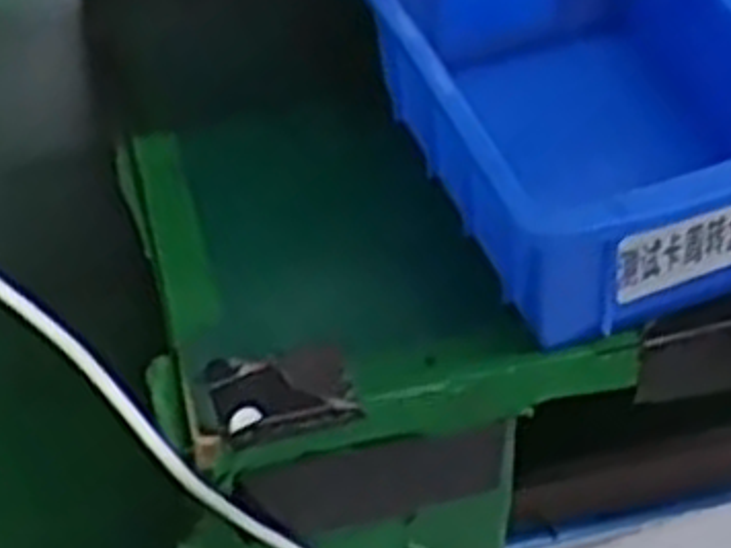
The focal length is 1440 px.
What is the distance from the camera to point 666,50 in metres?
0.442

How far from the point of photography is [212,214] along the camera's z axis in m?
0.509

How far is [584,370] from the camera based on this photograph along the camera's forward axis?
0.396 meters

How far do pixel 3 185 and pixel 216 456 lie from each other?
0.293 metres

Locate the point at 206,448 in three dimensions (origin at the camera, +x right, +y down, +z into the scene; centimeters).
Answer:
(-4.2, 4.7, 38.3)

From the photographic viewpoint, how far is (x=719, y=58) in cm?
42.0

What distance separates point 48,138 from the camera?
62.9cm

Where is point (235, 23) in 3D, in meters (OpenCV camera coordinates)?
(-0.048, -0.092, 0.545)

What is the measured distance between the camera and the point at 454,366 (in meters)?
0.393

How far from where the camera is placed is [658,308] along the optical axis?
1.298ft

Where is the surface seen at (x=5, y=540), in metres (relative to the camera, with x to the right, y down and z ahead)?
(-0.142, 0.105, 0.564)

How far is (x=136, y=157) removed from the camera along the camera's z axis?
0.462 m

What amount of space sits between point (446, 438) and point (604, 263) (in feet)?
0.229

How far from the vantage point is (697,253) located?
1.271ft
